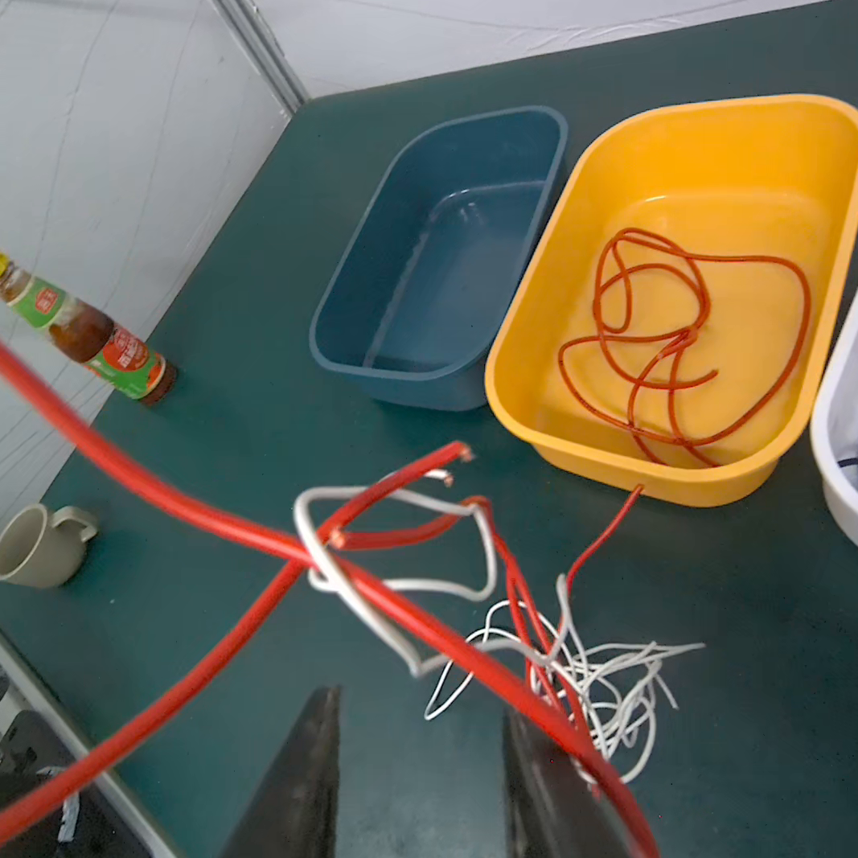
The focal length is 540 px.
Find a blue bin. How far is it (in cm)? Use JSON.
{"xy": [421, 288], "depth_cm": 49.4}
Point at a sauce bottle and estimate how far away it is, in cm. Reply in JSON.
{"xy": [84, 331], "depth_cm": 51.2}
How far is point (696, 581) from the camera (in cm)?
28.8
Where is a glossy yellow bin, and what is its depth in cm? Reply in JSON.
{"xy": [743, 177], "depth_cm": 38.0}
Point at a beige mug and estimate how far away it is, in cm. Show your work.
Location: (41, 546)
Endpoints: (5, 528), (79, 565)
Apparent size = sqrt((79 - 5)**2 + (565 - 528)**2) = 83 px
Physical size ~ 7.9 cm
Depth = focal length * physical size / apparent size = 540 * 7.9 / 83 = 51.4 cm
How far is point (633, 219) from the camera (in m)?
0.418
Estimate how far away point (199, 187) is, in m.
0.716
